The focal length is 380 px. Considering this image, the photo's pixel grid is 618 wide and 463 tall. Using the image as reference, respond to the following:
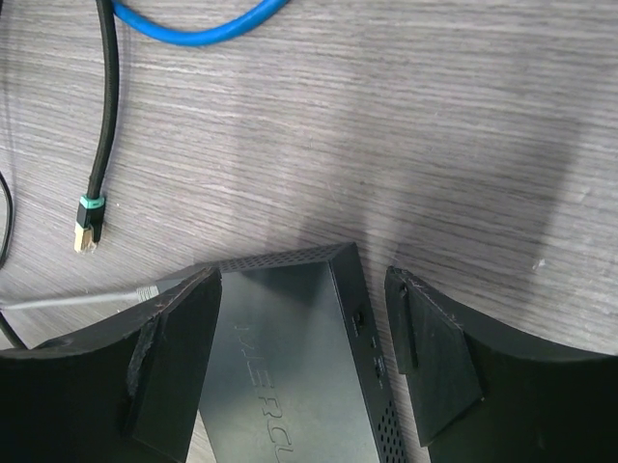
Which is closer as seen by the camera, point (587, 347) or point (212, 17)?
point (587, 347)

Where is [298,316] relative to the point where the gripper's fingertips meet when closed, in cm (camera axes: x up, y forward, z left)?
(-1.5, -0.5, 0.2)

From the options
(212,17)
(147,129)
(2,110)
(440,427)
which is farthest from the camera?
(2,110)

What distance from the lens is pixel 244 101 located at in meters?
0.165

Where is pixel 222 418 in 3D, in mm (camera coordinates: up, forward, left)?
(-90, 181, 42)

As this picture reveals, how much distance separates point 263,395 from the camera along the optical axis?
0.165 meters

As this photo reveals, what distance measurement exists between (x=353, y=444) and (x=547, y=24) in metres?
0.159

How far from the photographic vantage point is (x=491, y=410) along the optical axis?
2.69 inches

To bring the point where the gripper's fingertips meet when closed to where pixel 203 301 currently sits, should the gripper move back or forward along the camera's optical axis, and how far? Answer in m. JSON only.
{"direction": "back", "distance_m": 0.023}

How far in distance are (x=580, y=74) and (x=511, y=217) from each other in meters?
0.046

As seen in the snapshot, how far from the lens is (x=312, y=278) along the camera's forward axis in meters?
0.137

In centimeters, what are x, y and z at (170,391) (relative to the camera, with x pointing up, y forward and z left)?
(-4.2, 9.8, 3.6)

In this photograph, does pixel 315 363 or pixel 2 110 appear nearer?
pixel 315 363

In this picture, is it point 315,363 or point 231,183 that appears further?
point 231,183

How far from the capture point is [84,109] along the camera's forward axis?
0.219 metres

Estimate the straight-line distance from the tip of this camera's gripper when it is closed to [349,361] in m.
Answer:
0.036

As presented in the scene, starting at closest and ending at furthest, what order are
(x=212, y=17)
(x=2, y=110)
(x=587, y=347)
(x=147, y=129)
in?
(x=587, y=347) < (x=212, y=17) < (x=147, y=129) < (x=2, y=110)

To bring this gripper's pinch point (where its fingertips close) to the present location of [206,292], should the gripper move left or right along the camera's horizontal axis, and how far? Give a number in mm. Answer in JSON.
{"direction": "left", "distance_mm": 33}

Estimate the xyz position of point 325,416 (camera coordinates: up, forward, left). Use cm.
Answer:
(-7.4, 15.1, -0.6)

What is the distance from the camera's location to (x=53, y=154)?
0.806ft

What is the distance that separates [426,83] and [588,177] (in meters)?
0.058

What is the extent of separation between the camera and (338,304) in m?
0.135

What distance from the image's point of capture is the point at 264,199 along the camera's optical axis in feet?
0.568

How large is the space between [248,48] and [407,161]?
8.2cm

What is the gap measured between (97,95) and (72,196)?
7.4cm

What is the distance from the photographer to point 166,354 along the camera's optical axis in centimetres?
9.5

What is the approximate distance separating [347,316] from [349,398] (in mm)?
33
